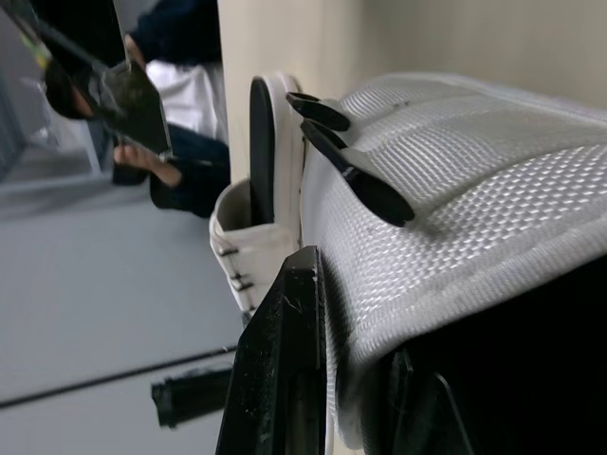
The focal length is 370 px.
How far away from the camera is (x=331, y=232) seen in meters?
0.09

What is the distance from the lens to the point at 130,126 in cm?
15.0

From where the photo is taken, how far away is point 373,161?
0.08 meters

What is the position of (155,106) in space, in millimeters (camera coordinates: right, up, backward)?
(-61, 49, -152)

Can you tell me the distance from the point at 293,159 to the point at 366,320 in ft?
0.77

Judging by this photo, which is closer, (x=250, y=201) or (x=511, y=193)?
(x=511, y=193)

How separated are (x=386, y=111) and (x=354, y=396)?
7.8 cm

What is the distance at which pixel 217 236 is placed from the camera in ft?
1.06

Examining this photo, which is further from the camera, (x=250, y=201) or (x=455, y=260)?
(x=250, y=201)

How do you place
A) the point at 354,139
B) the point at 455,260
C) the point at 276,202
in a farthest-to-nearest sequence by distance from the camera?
the point at 276,202
the point at 354,139
the point at 455,260

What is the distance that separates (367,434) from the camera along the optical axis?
67 mm

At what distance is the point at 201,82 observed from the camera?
995 mm

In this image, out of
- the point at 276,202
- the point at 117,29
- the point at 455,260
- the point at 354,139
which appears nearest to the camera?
the point at 455,260

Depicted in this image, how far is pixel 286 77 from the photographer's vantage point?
274 millimetres

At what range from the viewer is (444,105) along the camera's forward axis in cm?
10.2

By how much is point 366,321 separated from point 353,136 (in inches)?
2.20

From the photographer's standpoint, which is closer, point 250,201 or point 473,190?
point 473,190

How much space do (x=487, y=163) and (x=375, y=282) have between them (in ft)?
0.10

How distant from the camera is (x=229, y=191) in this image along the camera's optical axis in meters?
0.36

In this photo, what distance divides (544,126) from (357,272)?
48mm

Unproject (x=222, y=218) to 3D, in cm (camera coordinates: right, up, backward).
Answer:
(-7.6, 0.8, -34.6)

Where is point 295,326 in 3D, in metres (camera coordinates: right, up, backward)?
(-0.001, -0.016, -0.061)
